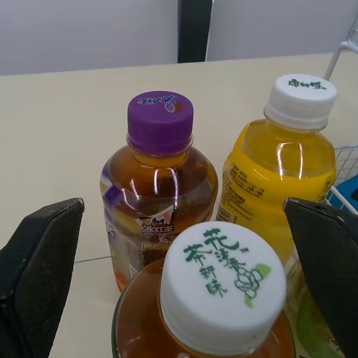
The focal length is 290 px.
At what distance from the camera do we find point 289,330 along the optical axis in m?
0.09

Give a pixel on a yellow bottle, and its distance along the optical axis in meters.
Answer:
(285,168), 0.149 meters

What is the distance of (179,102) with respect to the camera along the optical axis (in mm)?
129

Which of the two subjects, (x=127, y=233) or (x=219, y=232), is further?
(x=127, y=233)

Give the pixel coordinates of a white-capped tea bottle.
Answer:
(222, 288)

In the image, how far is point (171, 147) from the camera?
127 mm

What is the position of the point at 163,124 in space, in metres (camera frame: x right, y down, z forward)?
(-0.007, -0.022, 0.119)

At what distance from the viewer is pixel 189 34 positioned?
0.64 metres

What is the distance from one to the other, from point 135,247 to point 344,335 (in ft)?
0.34

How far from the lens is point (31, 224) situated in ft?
0.23

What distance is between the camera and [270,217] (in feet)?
0.53

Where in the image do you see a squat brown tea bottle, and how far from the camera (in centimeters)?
(159, 179), 13.8 centimeters

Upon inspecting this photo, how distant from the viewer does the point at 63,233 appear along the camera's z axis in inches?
3.11

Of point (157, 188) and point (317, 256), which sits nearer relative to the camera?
point (317, 256)

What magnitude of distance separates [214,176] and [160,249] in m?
0.05

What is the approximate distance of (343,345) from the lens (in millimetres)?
74

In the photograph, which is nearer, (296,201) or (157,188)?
(296,201)

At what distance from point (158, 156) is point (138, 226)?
0.121 feet

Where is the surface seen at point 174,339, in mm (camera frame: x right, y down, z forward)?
(-1, 40, 72)
